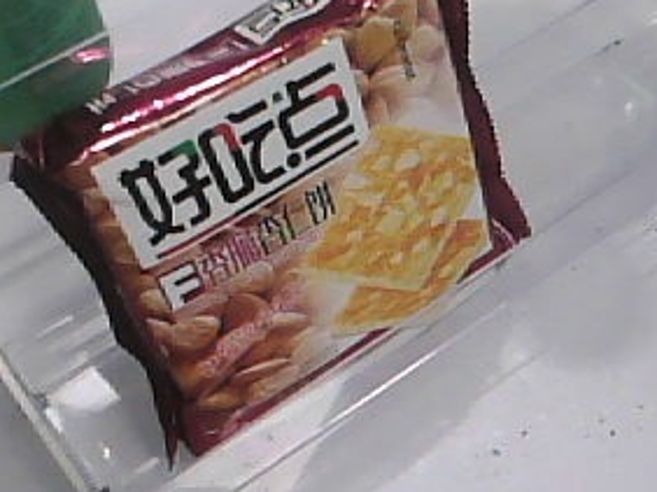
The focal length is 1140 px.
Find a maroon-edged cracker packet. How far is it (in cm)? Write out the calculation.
Pixel: (276, 201)
Edge pixels: (103, 300), (477, 89)
Size in pixels = √((477 - 103)² + (300 - 89)²) = 429 px
Real size ≈ 13.5 cm
Depth = focal length · real size / size in pixels = 1140 · 13.5 / 429 = 35.9 cm
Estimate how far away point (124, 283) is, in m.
0.33
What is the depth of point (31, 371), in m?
0.41
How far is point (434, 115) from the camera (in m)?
0.36
